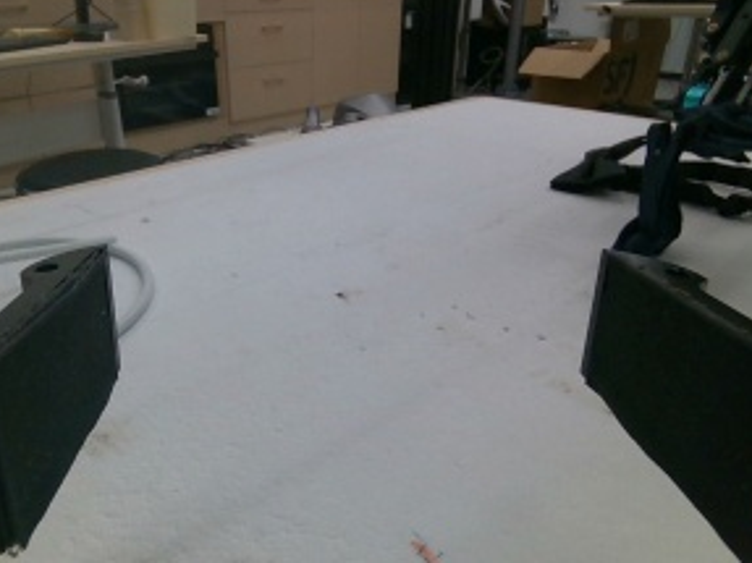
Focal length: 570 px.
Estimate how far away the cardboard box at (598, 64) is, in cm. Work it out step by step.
Actual size: about 55.1 cm
Edge pixels: (522, 64), (658, 64)
Size in the image = 658 - 522 = 136 px
Distance from the camera = focal length * actual size / size in the image = 570 * 55.1 / 136 = 230.9 cm
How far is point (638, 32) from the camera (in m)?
2.161
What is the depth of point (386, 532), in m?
0.154
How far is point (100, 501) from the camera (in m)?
0.166
